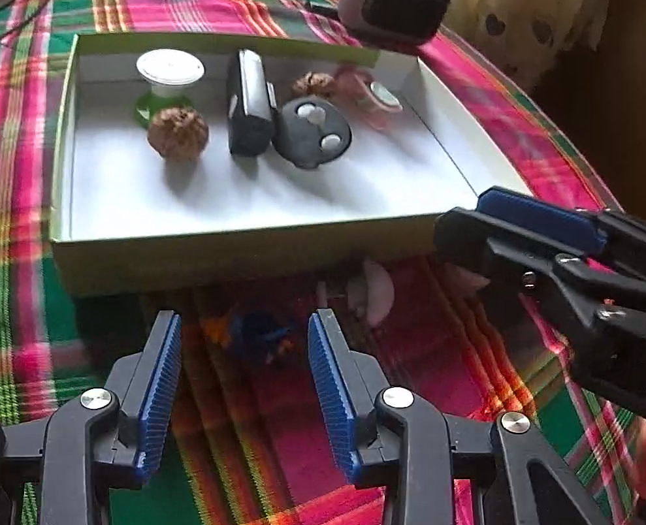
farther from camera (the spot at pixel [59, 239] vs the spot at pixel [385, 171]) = the spot at pixel [385, 171]
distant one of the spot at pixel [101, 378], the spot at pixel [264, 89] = the spot at pixel [264, 89]
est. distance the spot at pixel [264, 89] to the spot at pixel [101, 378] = 0.159 m
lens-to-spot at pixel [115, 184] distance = 0.160 m
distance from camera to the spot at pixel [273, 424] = 0.134 m
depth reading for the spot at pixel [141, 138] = 0.180 m
